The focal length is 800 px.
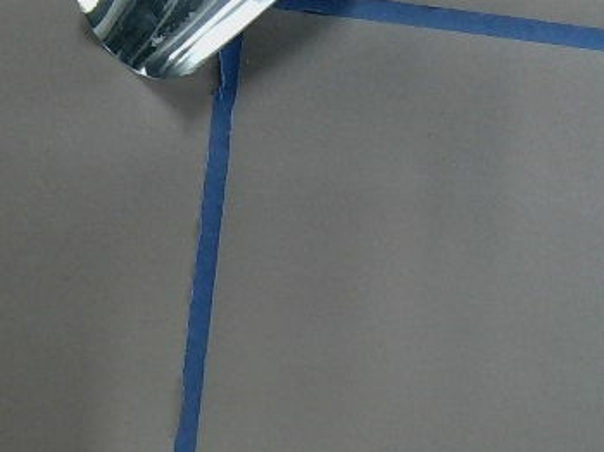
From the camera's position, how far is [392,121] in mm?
377

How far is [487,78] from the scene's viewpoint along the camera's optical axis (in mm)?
381

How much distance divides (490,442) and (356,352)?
78mm

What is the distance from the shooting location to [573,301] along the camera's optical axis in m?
0.381

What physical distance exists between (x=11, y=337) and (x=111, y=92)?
0.398 ft

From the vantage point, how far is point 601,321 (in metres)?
0.382

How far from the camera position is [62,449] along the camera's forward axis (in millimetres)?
358

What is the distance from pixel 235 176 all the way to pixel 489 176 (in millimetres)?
119

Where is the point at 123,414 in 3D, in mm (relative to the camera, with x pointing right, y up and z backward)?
(-83, -87, -361)

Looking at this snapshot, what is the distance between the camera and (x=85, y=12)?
1.168ft

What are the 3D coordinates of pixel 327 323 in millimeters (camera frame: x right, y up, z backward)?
(12, -46, -371)

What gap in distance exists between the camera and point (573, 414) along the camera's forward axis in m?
0.379

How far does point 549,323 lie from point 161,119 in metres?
0.206

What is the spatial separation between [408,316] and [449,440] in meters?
0.062

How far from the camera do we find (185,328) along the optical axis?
0.365 m

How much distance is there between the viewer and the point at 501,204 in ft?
1.246

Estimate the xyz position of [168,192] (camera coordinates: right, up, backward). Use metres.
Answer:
(-0.062, 0.015, -0.367)

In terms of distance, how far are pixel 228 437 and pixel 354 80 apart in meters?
0.176
